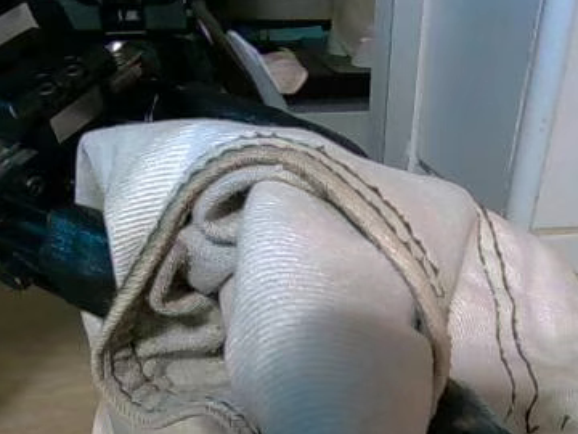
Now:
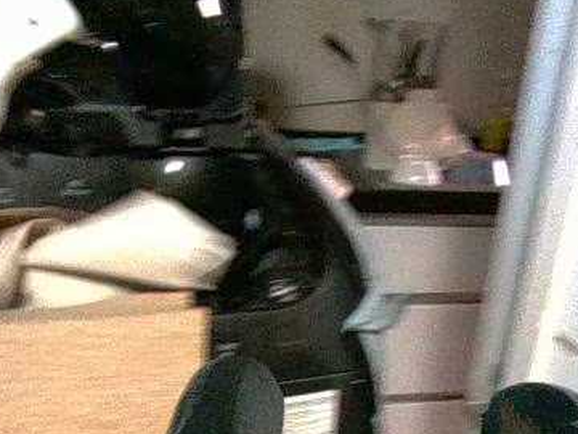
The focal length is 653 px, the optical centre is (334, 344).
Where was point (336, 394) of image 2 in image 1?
hidden
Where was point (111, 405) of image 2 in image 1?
hidden
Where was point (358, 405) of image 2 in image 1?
hidden
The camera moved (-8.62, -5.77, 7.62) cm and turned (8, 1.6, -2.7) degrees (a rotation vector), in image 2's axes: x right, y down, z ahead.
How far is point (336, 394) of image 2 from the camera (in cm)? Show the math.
Match in image 1: hidden, so can't triangulate
Depth by eye: about 42.5 cm
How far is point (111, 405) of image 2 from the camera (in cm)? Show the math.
Match in image 1: hidden, so can't triangulate
Depth by eye: about 38.7 cm
